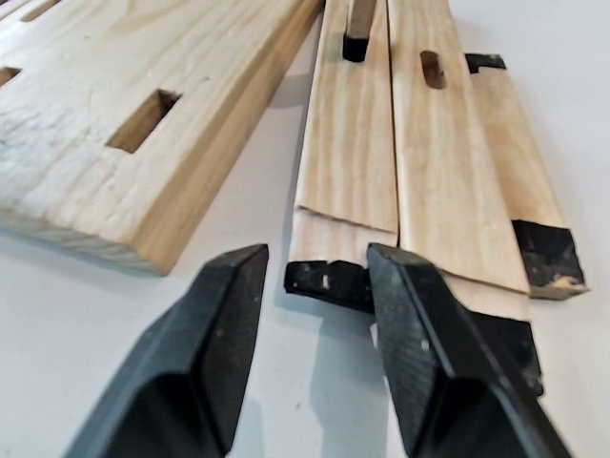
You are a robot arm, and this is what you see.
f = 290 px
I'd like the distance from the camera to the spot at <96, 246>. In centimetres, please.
About 10.0 cm.

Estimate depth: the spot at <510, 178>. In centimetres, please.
About 12.3 cm.

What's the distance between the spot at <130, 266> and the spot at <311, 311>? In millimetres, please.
About 72 mm.

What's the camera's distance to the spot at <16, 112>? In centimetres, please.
About 11.5 cm.

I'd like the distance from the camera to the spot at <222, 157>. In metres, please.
About 0.128 m.

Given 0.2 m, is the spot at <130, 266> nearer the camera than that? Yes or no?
Yes.

